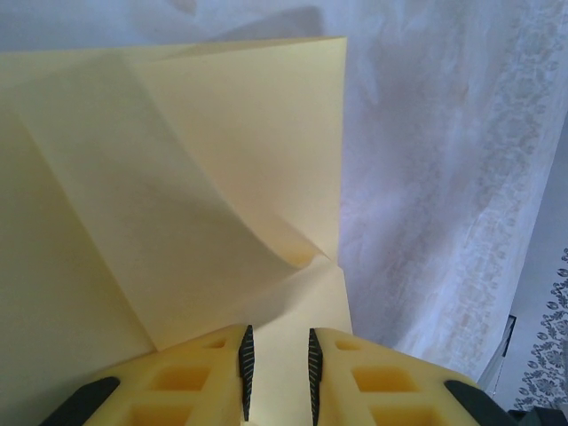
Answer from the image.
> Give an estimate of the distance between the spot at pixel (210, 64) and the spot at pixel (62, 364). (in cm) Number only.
6.2
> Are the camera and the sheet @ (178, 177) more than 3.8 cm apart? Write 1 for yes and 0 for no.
1
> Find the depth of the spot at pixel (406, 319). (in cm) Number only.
19.0
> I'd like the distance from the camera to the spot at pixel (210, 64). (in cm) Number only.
6.8
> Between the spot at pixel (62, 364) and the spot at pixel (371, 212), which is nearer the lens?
spot at pixel (62, 364)
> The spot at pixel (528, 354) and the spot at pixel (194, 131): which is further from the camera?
spot at pixel (528, 354)
